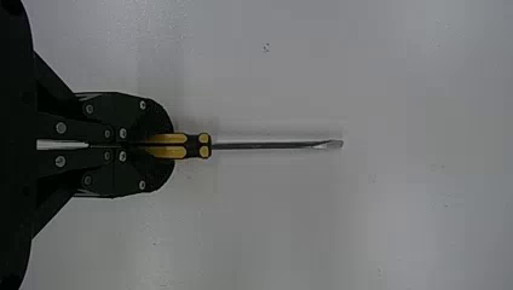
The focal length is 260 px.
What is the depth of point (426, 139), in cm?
22.1
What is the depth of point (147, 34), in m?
0.19
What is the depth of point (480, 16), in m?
0.21
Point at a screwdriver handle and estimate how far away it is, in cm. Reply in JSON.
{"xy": [177, 146], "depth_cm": 18.0}
